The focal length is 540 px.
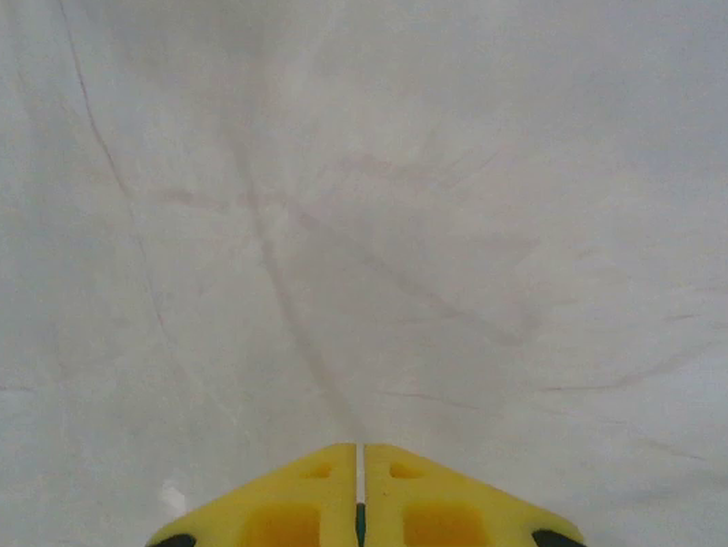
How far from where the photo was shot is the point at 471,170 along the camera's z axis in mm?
118

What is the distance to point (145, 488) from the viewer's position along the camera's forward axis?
0.390 ft

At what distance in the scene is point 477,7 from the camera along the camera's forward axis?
0.383 feet

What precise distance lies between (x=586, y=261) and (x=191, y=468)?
0.325 ft

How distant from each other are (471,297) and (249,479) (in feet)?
0.210

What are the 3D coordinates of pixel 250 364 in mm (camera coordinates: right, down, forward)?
(-25, 20, 118)

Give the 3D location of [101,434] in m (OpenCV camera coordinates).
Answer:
(-0.059, 0.036, 0.119)

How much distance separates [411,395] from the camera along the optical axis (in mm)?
119

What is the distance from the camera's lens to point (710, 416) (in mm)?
120

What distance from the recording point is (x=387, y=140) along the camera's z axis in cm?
11.7

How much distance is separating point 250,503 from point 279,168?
0.232 ft

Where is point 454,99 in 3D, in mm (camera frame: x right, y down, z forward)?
(20, -38, 117)

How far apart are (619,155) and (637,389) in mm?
52

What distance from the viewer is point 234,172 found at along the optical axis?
0.117 meters

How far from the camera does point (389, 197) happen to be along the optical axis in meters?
0.118

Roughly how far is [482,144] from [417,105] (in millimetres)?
17

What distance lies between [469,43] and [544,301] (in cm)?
5.9

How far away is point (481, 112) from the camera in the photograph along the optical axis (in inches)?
4.62
